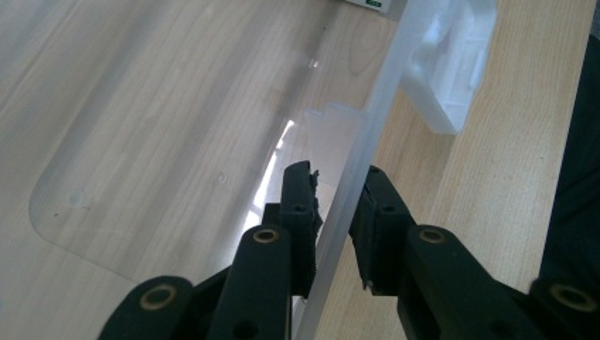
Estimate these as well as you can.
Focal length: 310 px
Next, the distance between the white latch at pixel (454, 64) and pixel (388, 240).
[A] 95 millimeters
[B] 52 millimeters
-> [A]
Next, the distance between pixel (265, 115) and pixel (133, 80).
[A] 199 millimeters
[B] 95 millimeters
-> [B]
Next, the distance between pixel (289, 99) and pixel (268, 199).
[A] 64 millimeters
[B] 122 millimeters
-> [A]
